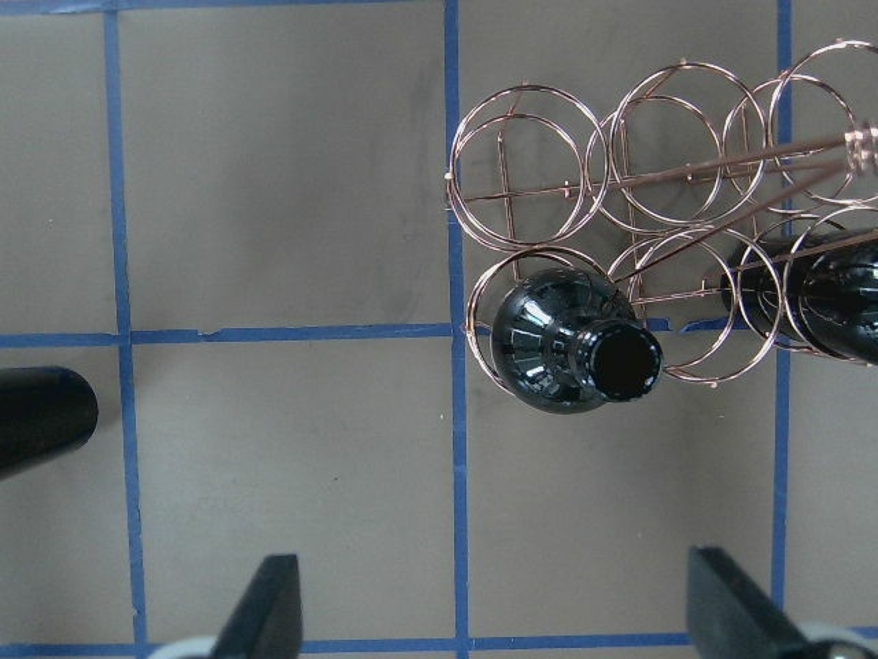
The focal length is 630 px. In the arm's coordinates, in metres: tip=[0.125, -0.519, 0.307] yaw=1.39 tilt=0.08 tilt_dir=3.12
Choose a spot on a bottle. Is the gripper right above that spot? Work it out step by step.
Bottle: at (571, 349)
Where the gripper would land: (466, 402)
Error right in the picture ≈ 0.035 m
Error up in the picture ≈ 0.050 m
Picture right, in the arm's axes = (cos(yaw), sin(yaw)) = (cos(1.39), sin(1.39)) = (0.180, 0.984)
Picture up, in the arm's axes = (-sin(yaw), cos(yaw)) = (-0.984, 0.180)
Move = error right * picture right + error up * picture up = 0.035 * (0.180, 0.984) + 0.050 * (-0.984, 0.180) = (-0.043, 0.043) m
Goal = tip + move = (0.125, -0.519) + (-0.043, 0.043) = (0.082, -0.476) m
Distance to move = sqrt((-0.043)^2 + 0.043^2) = 0.061 m
Lined up (within 0.02 m)? 0.061 >= 0.02, so no
